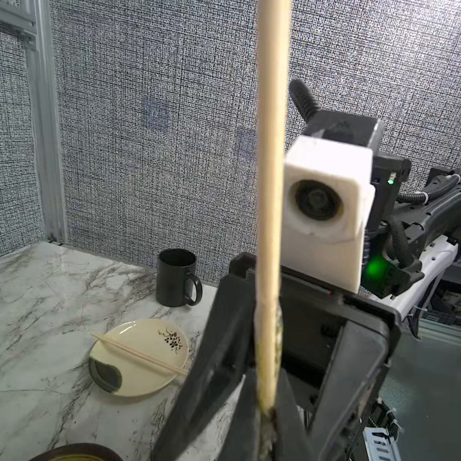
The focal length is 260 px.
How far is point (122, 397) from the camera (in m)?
0.369
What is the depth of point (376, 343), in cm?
11.5
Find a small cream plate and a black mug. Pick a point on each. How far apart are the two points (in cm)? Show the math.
Small cream plate: at (125, 375), depth: about 39.1 cm
Black mug: at (173, 277), depth: about 52.6 cm
Difference across the image: about 12.2 cm
Depth difference = 52.6 - 39.1 = 13.5 cm
Total distance = sqrt(difference across the image^2 + depth difference^2) = sqrt(12.2^2 + 13.5^2) = 18.2 cm
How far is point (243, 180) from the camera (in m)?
0.635
